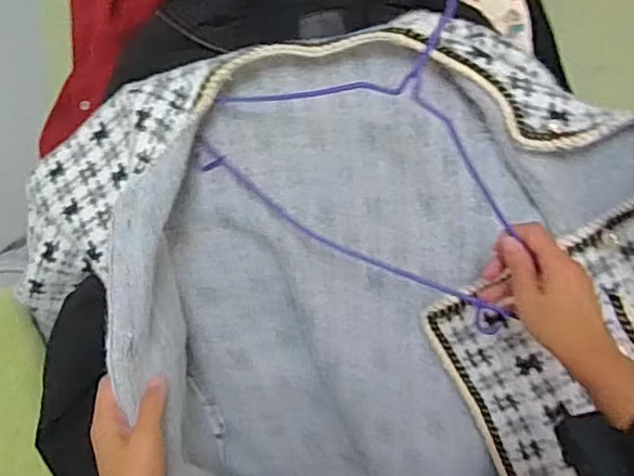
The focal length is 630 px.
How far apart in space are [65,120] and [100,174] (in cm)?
13.9

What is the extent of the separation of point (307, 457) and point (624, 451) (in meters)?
0.344

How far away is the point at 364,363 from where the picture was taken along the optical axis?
2.245 ft

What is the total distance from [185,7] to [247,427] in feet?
1.525

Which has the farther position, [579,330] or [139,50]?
[139,50]

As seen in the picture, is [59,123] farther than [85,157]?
Yes

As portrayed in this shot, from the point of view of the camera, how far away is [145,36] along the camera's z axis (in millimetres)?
655

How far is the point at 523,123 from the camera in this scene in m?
0.639

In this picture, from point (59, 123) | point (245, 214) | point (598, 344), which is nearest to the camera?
point (598, 344)

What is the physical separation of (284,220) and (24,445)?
40.6 centimetres

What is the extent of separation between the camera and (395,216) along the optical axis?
2.232 ft

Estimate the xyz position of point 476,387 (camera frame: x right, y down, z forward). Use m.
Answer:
(0.157, 0.149, 0.691)

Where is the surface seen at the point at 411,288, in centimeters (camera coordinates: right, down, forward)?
(9.4, 5.1, 68.7)

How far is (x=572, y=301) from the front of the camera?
20.71 inches

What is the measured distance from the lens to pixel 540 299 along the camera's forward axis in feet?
1.763

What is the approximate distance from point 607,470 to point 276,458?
0.362 m

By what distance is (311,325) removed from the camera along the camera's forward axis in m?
0.668

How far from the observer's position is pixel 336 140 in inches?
26.24

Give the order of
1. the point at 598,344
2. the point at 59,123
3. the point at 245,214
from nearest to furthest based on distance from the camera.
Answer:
1. the point at 598,344
2. the point at 245,214
3. the point at 59,123

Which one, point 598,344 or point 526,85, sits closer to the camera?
point 598,344

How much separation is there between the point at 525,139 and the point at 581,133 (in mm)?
54

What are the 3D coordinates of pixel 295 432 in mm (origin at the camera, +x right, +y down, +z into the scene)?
(-28, 207, 709)

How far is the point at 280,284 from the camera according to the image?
671 mm
